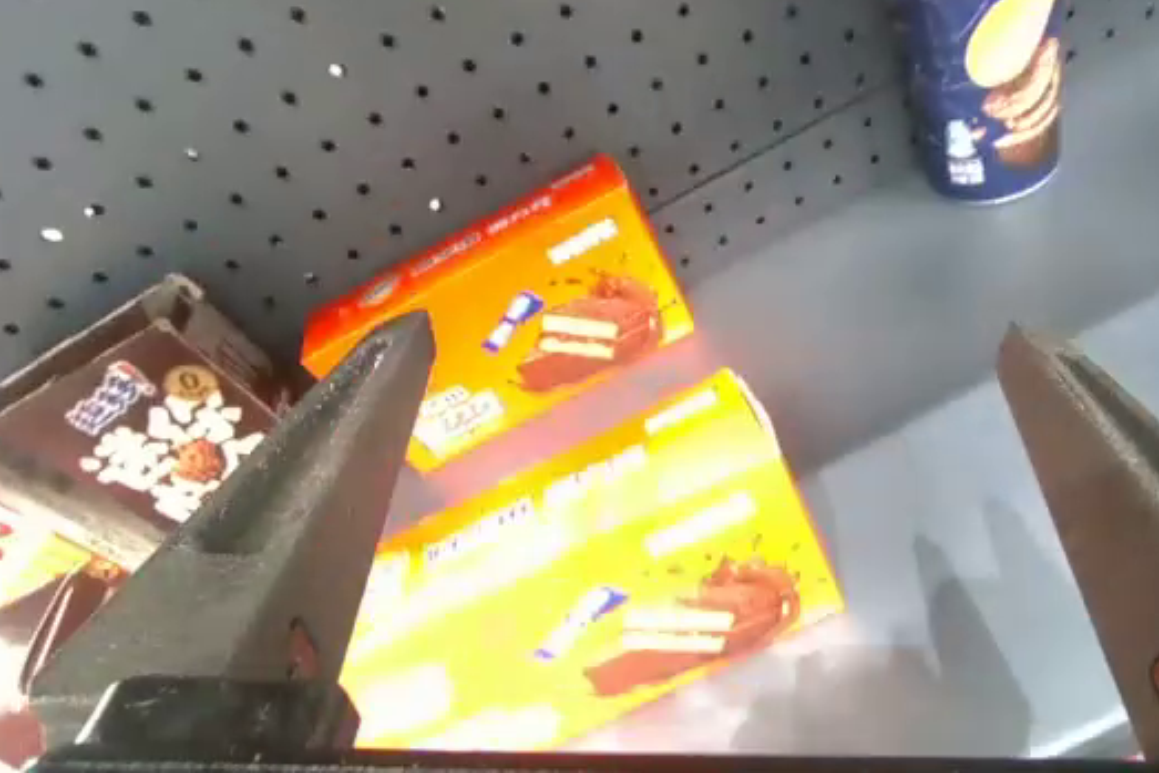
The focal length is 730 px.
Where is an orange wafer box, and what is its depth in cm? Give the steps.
Pixel: (548, 295)
Opposite edges: (447, 240), (539, 412)
Size in the image = √((539 − 447)² + (412 − 240)²) = 195 px
Actual size ≈ 10.5 cm
Distance = focal length × actual size / size in the image = 730 × 10.5 / 195 = 39.3 cm
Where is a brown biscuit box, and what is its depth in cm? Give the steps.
Pixel: (122, 421)
Opposite edges: (27, 514), (227, 320)
Size in the image = √((227 − 27)² + (514 − 320)²) = 279 px
Actual size ≈ 13.4 cm
Distance = focal length × actual size / size in the image = 730 × 13.4 / 279 = 35.1 cm
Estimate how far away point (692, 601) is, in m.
0.24
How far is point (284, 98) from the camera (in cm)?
31.0
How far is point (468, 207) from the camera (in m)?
0.36
